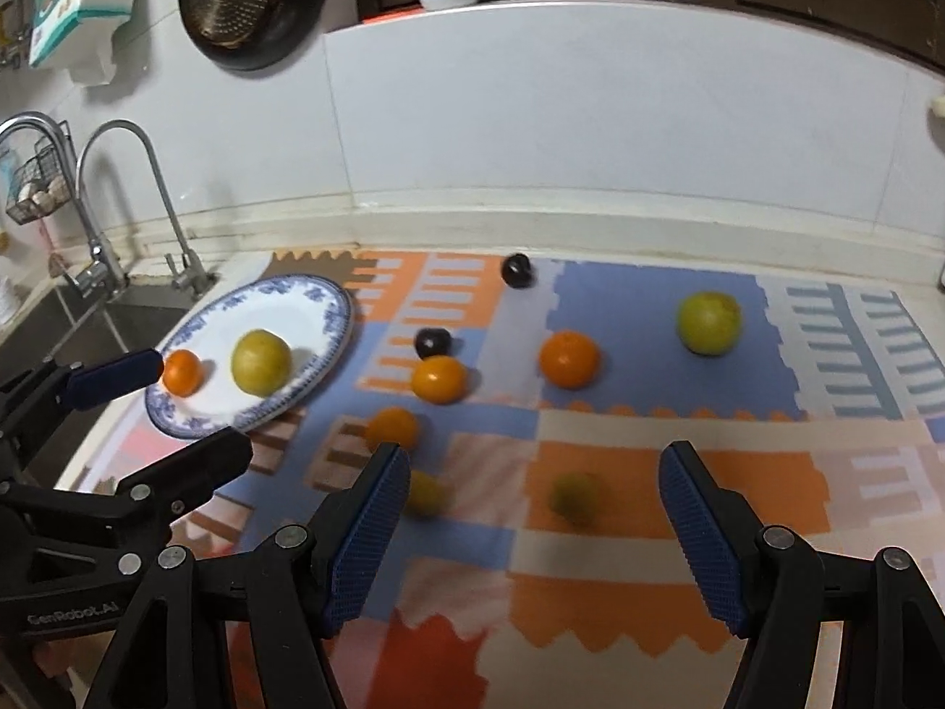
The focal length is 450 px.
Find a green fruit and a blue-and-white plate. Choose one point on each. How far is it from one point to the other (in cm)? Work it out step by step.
Green fruit: pixel (710, 316), depth ≈ 29.2 cm
Blue-and-white plate: pixel (308, 313), depth ≈ 37.2 cm
Gap in the image plane ≈ 32.8 cm
Depth gap = 37.2 - 29.2 = 8.0 cm
Straight-line distance = √(gap in the image plane² + depth gap²) = √(32.8² + 8.0²) = 33.8 cm
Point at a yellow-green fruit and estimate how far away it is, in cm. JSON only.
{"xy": [260, 362], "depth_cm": 27.4}
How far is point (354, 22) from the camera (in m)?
0.375
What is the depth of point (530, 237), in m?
0.442
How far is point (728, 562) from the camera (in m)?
0.070
